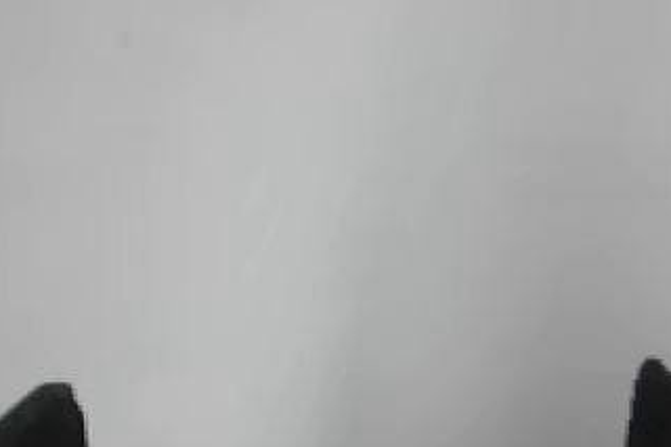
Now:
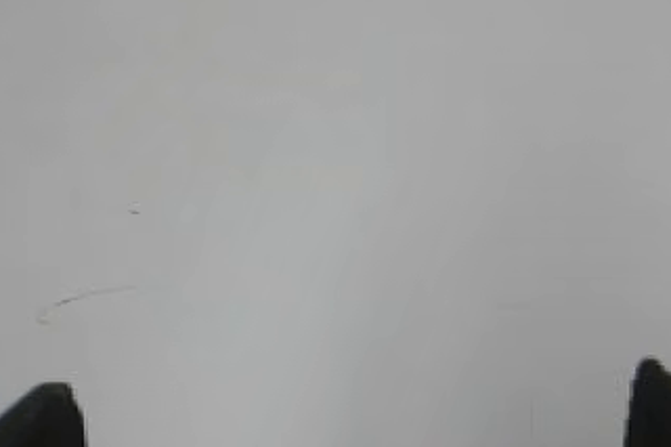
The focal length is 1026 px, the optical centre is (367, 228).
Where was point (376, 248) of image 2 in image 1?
[390, 128]
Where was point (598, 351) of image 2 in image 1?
[627, 240]
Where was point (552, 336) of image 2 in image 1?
[578, 224]
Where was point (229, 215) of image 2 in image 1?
[231, 90]
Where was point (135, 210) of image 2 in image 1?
[129, 86]
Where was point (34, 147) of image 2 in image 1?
[18, 14]
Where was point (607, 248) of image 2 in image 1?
[641, 126]
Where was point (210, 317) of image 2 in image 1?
[213, 205]
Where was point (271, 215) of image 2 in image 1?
[277, 90]
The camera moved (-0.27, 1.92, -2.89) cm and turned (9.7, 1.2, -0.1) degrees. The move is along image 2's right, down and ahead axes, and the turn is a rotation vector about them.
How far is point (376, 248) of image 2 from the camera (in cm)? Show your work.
In image 1: (390, 128)
Lens distortion: small
Without the rotation = (390, 128) rotated by (-9.7, -1.2, 0.1) degrees = (368, 302)
Parallax in y = 302 - 248 = 54 px
Pixels from centre = 302 - 228 = 74 px
Depth = (focal length * move down - pixels from centre * move ahead) / parallax = (1026 * 1.92 - 74 * (-2.89)) / 54 = (1969.92 - (-213.86)) / 54 = 2183.78 / 54 = 40.4 cm
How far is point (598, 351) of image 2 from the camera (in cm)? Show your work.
In image 1: (627, 240)
Lens distortion: small
Without the rotation = (627, 240) rotated by (-9.7, -1.2, 0.1) degrees = (608, 416)
Parallax in y = 416 - 351 = 65 px
Pixels from centre = 416 - 228 = 188 px
Depth = (focal length * move down - pixels from centre * move ahead) / parallax = (1026 * 1.92 - 188 * (-2.89)) / 65 = (1969.92 - (-543.32)) / 65 = 2513.24 / 65 = 38.7 cm
